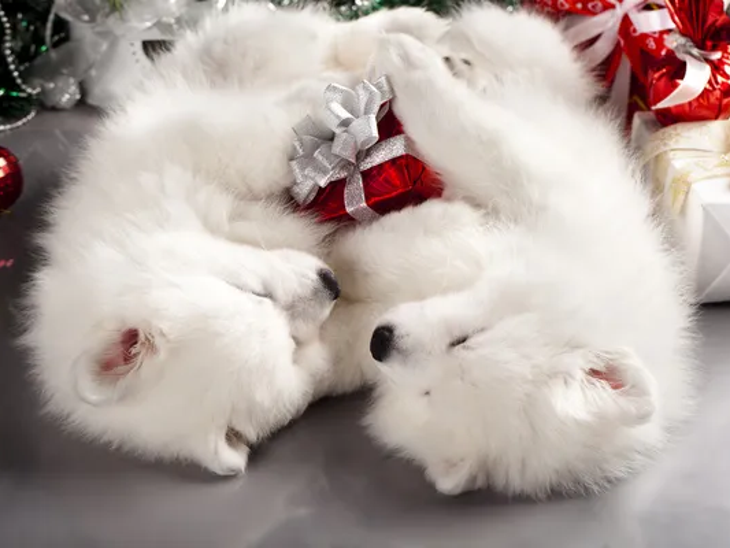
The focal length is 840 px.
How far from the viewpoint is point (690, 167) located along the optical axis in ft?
7.49

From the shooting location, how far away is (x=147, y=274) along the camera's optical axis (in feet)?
6.02

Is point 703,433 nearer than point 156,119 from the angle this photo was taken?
Yes

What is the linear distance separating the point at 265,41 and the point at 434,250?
3.14 feet

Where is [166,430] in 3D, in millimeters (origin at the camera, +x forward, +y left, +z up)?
(1835, 431, -341)

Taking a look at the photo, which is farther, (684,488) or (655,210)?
(655,210)

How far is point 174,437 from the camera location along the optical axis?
184 cm

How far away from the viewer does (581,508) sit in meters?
1.76

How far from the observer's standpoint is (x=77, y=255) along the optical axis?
1.99 meters

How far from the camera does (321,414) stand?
6.89 feet

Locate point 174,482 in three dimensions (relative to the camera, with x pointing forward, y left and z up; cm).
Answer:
(187, 42, -46)

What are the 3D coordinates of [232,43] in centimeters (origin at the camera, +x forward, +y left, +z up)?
(256, 40, 70)

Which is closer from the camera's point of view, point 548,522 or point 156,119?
point 548,522

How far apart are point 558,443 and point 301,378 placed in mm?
592

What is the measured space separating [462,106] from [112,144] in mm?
939

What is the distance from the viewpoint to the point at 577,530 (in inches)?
67.3

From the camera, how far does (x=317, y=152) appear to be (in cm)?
218

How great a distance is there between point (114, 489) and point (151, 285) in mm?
462

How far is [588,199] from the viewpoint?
1.98 meters

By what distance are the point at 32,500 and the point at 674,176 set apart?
1797mm

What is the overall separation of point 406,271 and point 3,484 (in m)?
1.04
